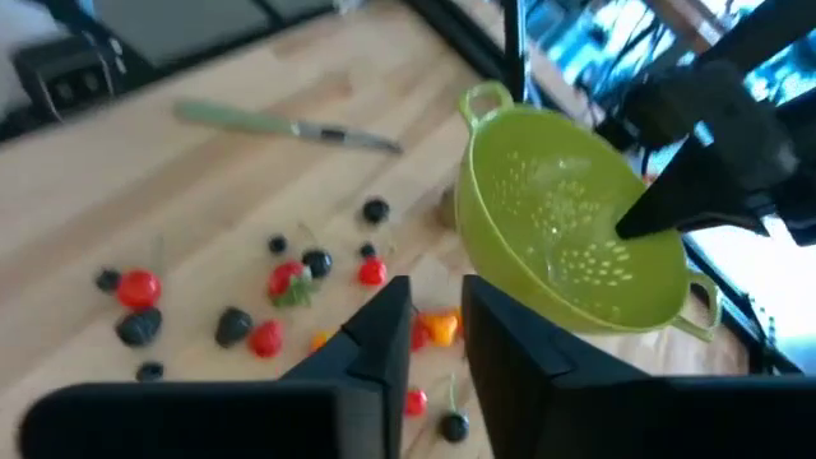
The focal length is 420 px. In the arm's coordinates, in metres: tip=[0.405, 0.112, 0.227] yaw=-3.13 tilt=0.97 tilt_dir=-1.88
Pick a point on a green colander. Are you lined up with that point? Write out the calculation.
Green colander: at (548, 185)
Where the gripper would land if lowered straight down: (283, 410)
Gap right in the picture ~ 0.133 m
Gap up in the picture ~ 0.132 m
Picture right, in the arm's axes = (cos(yaw), sin(yaw)) = (cos(-3.13), sin(-3.13)) = (-1.000, -0.012)
Picture up, in the arm's axes = (-sin(yaw), cos(yaw)) = (0.012, -1.000)
Move = gap right * picture right + gap up * picture up = 0.133 * (-1.000, -0.012) + 0.132 * (0.012, -1.000) = (-0.131, -0.134) m
New position = tip + move = (0.405, 0.112) + (-0.131, -0.134) = (0.274, -0.022) m
Distance to move = sqrt((-0.131)**2 + (-0.134)**2) = 0.187 m
Lined up (within 0.02 m)? 0.187 >= 0.02, so no
